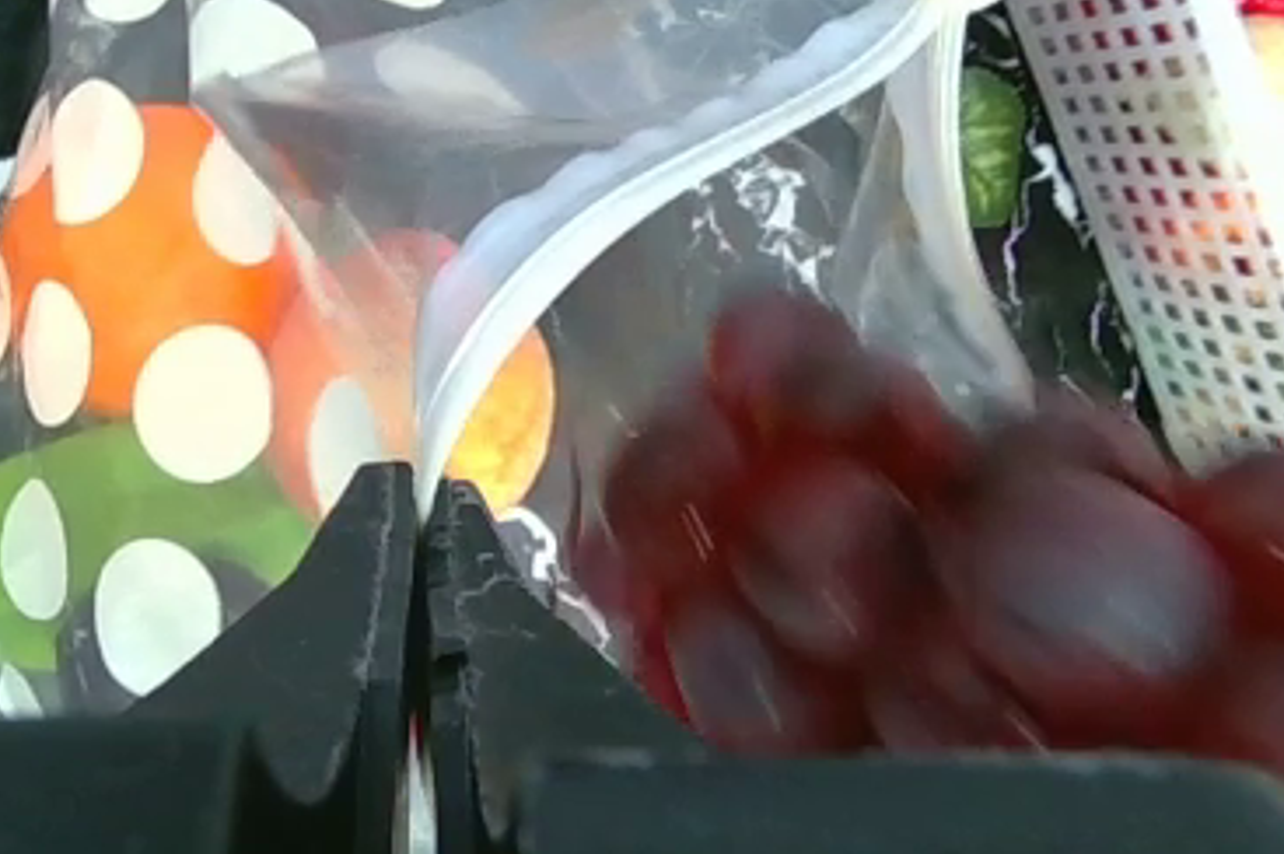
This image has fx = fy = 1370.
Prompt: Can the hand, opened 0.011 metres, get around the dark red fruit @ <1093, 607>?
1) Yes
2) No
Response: 2

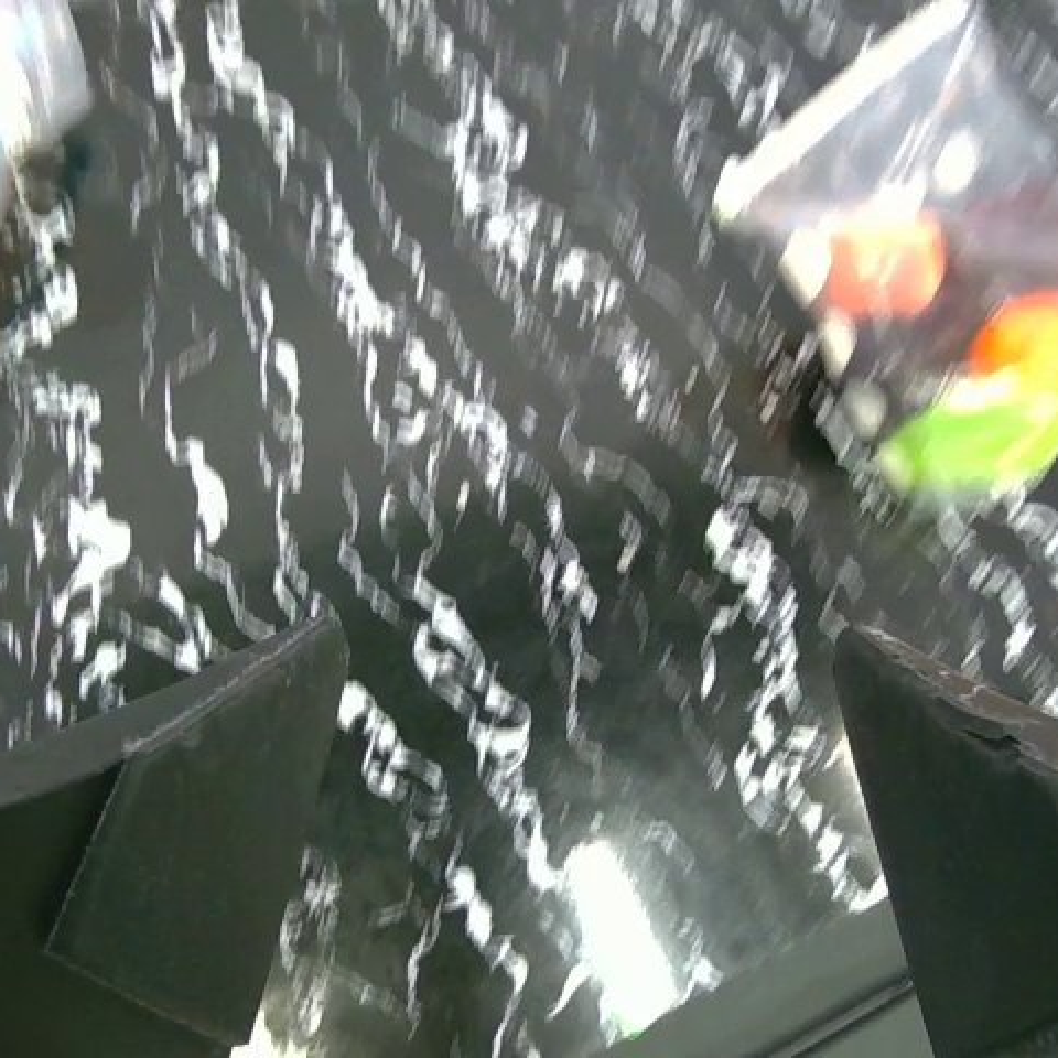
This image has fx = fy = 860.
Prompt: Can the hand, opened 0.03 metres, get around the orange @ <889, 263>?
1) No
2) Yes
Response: 1

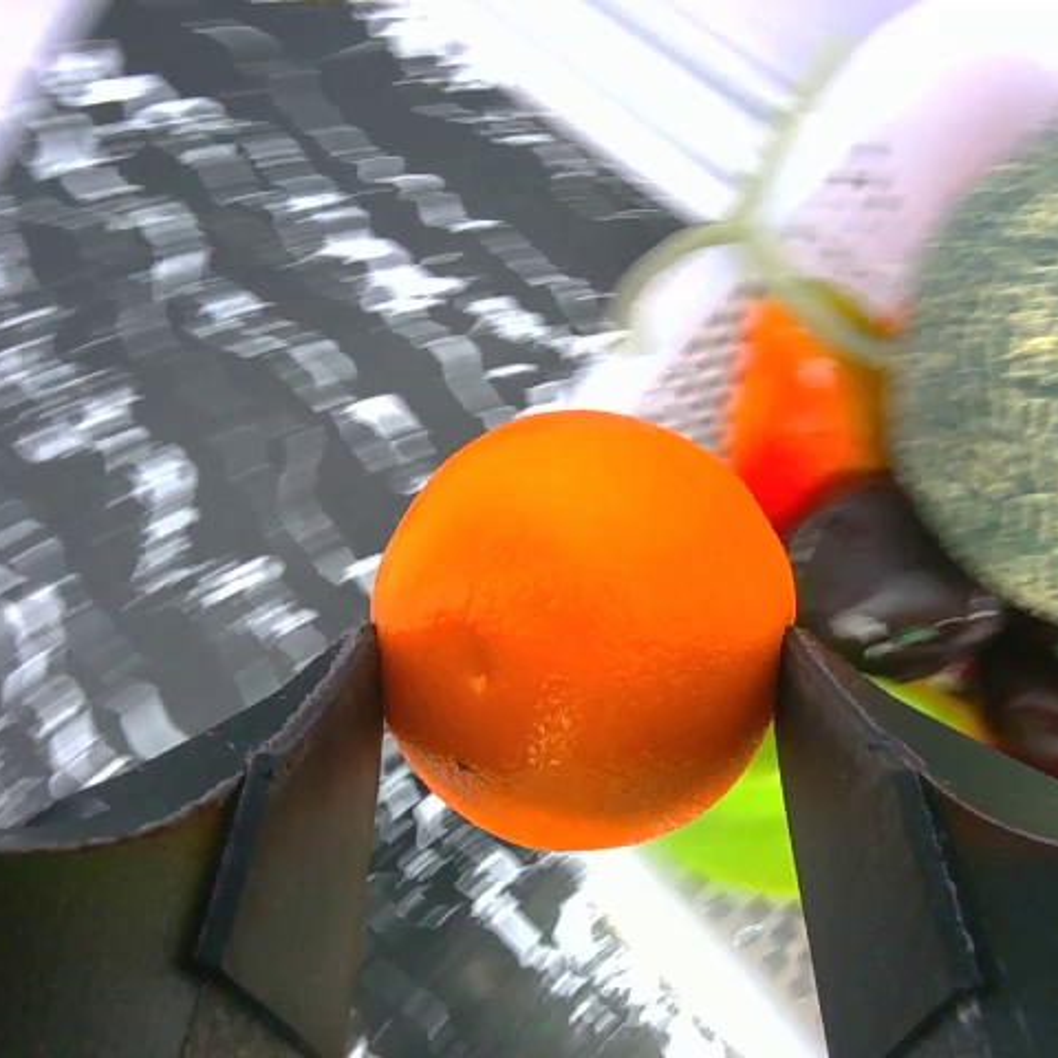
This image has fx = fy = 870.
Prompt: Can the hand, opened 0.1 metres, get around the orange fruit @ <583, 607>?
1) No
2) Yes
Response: 2

